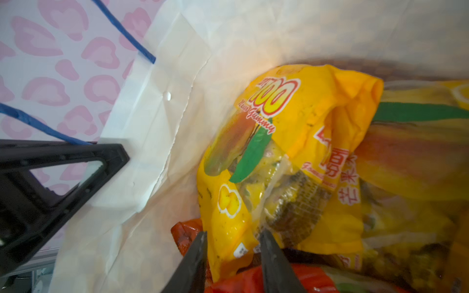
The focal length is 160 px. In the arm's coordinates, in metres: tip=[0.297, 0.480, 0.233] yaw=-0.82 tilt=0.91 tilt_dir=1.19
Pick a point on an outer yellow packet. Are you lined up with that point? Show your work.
Outer yellow packet: at (274, 161)
Going straight down, the gripper lands at: (245, 235)
Offset right in the picture ≈ 0.025 m
Offset up in the picture ≈ 0.045 m
Picture right, in the arm's axes = (cos(yaw), sin(yaw)) = (cos(-0.82), sin(-0.82)) = (0.682, -0.731)
Picture up, in the arm's axes = (-sin(yaw), cos(yaw)) = (0.731, 0.682)
Move = offset right * picture right + offset up * picture up = 0.025 * (0.682, -0.731) + 0.045 * (0.731, 0.682) = (0.050, 0.012) m
Target = tip + move = (0.297, 0.480) + (0.050, 0.012) = (0.347, 0.492) m
Length of the move = sqrt(0.050^2 + 0.012^2) = 0.051 m
Lined up (within 0.02 m)? 0.051 >= 0.02, so no
